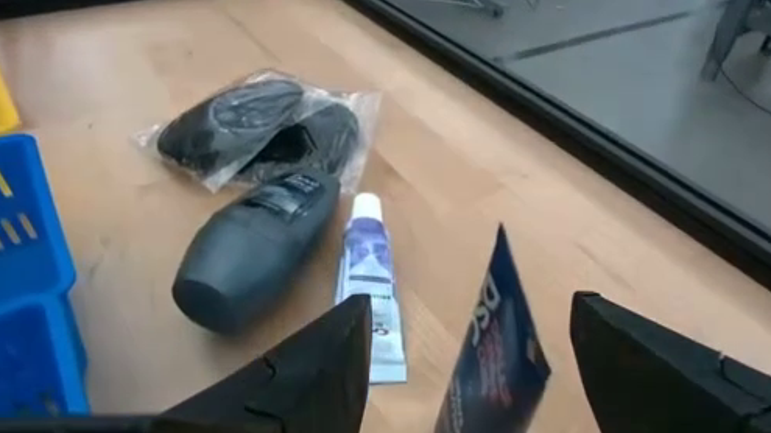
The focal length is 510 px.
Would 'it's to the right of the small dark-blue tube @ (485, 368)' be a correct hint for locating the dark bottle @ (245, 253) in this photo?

no

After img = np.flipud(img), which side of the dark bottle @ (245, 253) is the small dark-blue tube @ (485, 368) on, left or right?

right

